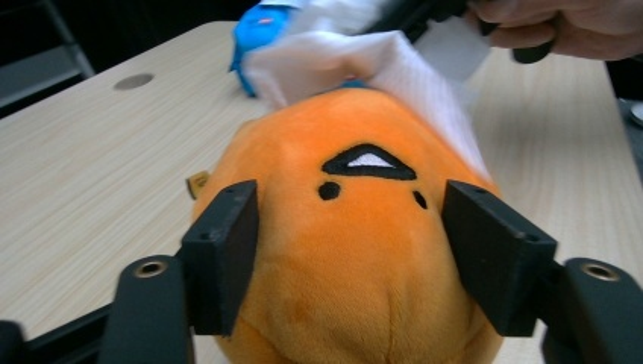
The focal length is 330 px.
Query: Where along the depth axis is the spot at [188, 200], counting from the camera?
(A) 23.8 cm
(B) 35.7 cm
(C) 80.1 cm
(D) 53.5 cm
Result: (A) 23.8 cm
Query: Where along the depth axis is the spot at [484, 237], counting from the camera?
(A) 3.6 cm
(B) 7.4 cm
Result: (B) 7.4 cm
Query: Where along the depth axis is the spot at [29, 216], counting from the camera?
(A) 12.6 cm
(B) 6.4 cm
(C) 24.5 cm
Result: (C) 24.5 cm
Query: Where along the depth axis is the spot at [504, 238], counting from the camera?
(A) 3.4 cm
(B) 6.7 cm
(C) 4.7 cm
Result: (B) 6.7 cm
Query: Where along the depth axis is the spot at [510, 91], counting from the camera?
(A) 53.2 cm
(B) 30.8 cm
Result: (B) 30.8 cm
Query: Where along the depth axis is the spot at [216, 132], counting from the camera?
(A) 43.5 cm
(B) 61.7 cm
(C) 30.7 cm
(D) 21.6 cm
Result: (C) 30.7 cm
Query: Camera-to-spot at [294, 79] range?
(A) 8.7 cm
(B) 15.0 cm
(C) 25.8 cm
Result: (B) 15.0 cm
